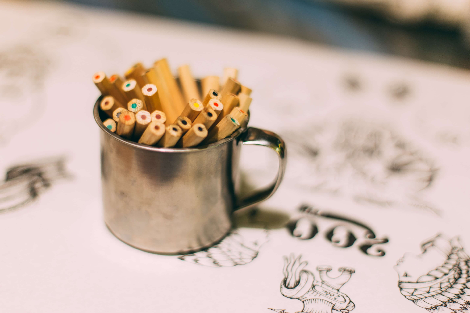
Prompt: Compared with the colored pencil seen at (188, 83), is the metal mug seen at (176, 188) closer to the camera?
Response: Yep.

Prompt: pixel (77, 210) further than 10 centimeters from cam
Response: Yep.

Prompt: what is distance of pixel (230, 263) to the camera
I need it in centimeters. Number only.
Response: 27.0

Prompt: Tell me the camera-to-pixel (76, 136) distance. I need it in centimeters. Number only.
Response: 34.2

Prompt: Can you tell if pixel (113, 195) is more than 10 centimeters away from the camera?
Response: Yep.

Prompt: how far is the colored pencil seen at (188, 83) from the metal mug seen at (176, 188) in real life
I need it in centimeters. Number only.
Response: 7.0

